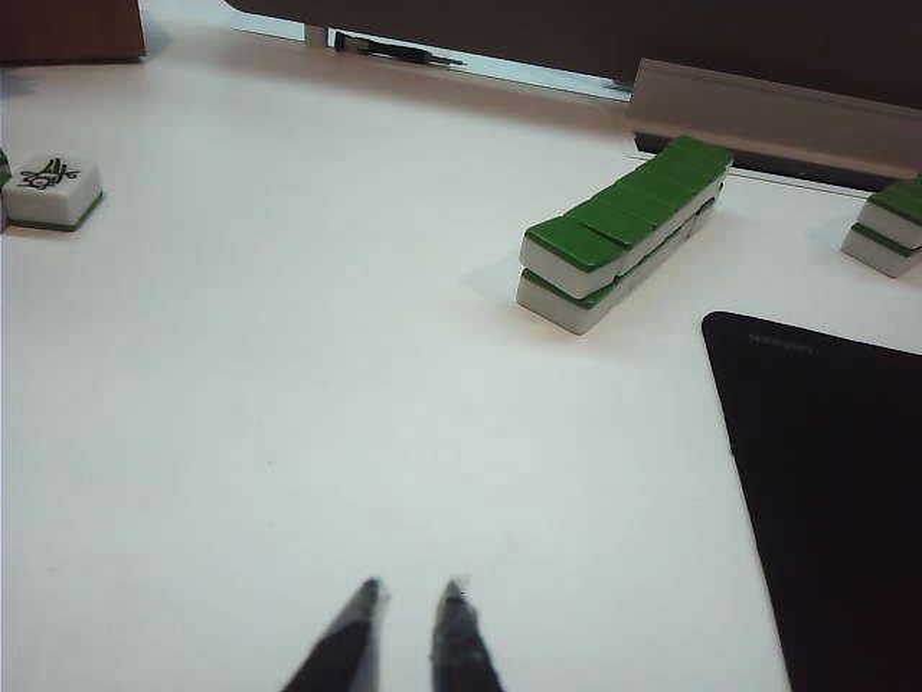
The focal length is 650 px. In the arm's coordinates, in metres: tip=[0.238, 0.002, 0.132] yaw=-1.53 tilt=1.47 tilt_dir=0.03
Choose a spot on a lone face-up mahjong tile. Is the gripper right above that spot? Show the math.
Lone face-up mahjong tile: pixel (54, 189)
Spot straight below the gripper: below the picture
Gap right in the picture ≈ -0.203 m
Gap up in the picture ≈ 0.270 m
Picture right, in the arm's axes = (cos(yaw), sin(yaw)) = (cos(-1.53), sin(-1.53)) = (0.041, -0.999)
Picture up, in the arm's axes = (-sin(yaw), cos(yaw)) = (0.999, 0.041)
Move = gap right × picture right + gap up × picture up = -0.203 × (0.041, -0.999) + 0.270 × (0.999, 0.041) = (0.261, 0.214) m
Target = tip + move = (0.238, 0.002) + (0.261, 0.214) = (0.499, 0.216) m
Distance to move = √(0.261² + 0.214²) = 0.338 m
Lined up (within 0.02 m)? 0.338 ≥ 0.02, so no
